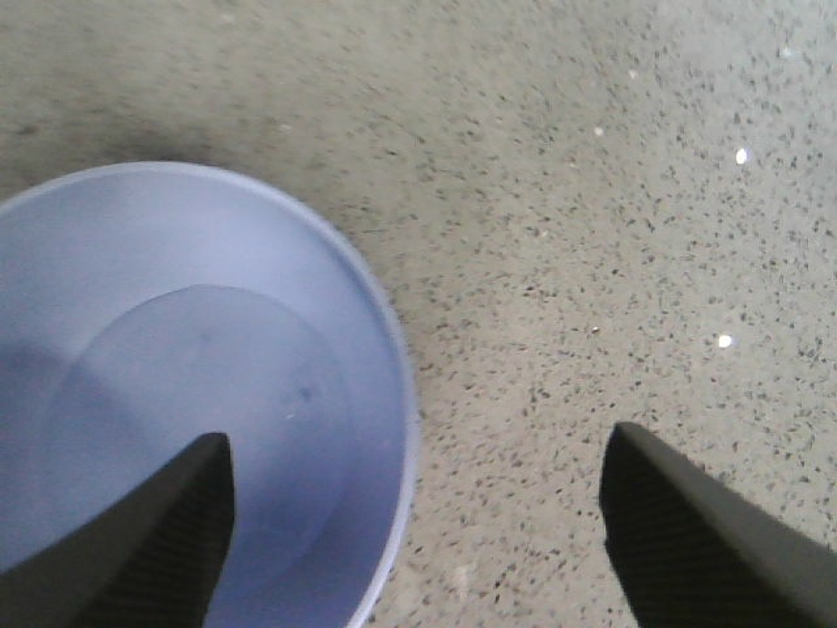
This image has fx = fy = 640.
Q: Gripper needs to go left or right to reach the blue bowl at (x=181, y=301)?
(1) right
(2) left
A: 2
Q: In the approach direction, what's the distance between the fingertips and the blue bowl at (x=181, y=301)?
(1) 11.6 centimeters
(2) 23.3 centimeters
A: 1
